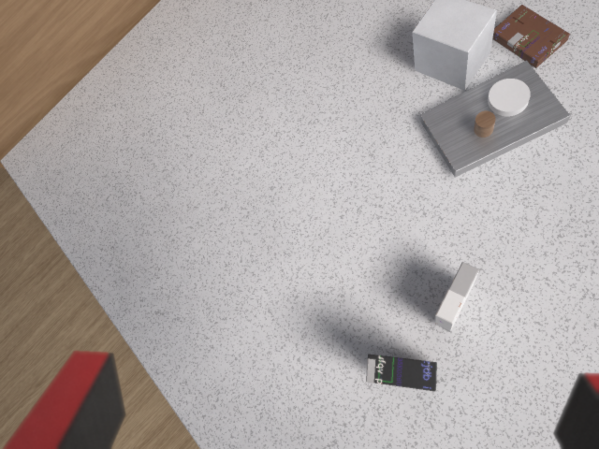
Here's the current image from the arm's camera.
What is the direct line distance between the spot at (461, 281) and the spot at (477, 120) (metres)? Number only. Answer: 0.18
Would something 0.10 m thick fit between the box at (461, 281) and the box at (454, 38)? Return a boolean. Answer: True
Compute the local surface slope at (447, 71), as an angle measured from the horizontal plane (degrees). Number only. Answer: 90
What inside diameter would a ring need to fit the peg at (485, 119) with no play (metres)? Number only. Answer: 0.02
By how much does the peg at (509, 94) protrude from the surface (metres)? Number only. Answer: 0.01
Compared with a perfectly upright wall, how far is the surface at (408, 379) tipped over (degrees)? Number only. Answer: 90
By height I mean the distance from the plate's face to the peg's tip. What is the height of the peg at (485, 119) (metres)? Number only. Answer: 0.02
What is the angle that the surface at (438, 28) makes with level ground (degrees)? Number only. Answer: 0
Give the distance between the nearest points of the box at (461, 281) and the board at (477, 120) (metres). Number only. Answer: 0.11
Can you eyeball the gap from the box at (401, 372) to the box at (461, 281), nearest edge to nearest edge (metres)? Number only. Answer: 0.03
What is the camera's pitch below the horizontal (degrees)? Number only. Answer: 66
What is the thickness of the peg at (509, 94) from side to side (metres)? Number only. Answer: 0.04
